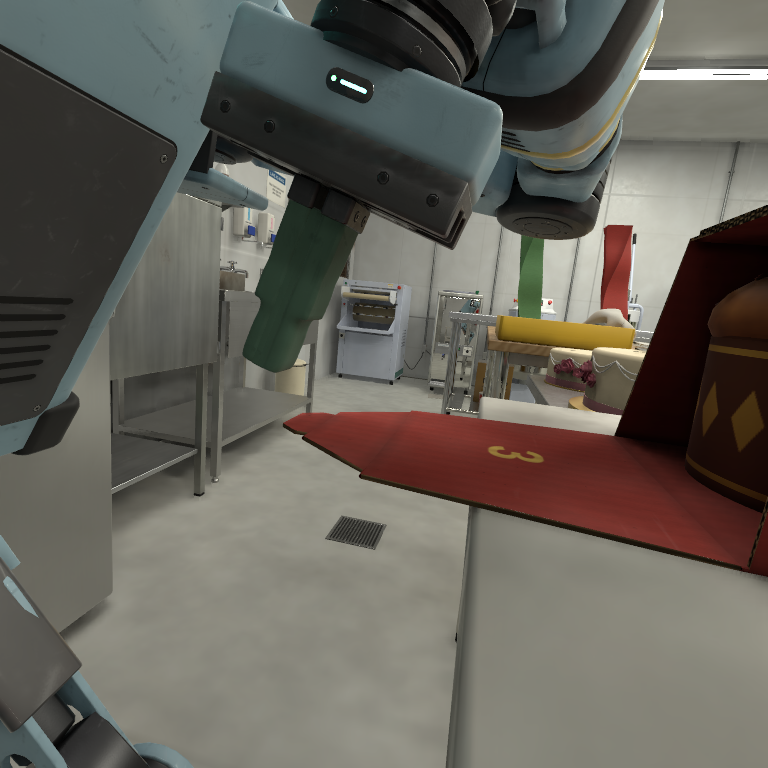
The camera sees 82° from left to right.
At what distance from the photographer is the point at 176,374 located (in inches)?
103.31

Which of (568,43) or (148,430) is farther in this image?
(148,430)

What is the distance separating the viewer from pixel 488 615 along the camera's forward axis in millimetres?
91

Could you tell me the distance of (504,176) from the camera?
41.0 centimetres

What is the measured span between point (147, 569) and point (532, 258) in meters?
1.906

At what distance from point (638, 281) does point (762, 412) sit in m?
5.652

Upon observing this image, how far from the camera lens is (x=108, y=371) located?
1116 mm

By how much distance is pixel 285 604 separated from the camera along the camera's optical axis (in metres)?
1.322

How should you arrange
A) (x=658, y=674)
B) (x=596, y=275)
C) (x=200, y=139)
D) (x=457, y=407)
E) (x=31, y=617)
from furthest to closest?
(x=596, y=275) → (x=457, y=407) → (x=31, y=617) → (x=200, y=139) → (x=658, y=674)

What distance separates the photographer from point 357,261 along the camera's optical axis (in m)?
5.642

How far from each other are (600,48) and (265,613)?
1419mm

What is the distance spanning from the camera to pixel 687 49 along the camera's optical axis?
3.159 meters

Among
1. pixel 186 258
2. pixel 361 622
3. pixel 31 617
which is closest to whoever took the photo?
pixel 31 617

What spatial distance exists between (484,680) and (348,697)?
1.182 metres

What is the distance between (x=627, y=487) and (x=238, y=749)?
1.079 m

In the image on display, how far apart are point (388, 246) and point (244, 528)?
447.9 cm

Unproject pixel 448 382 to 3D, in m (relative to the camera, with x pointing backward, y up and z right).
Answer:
(-3.197, 0.011, 0.467)

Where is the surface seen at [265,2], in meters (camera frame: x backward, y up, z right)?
(-0.280, 0.242, -0.075)

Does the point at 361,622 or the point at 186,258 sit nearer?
the point at 361,622

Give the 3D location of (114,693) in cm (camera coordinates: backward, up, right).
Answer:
(-98.6, -69.0, -60.1)

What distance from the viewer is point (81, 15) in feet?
0.659

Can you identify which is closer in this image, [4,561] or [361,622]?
[4,561]

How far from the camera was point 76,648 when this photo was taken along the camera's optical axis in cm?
109.3
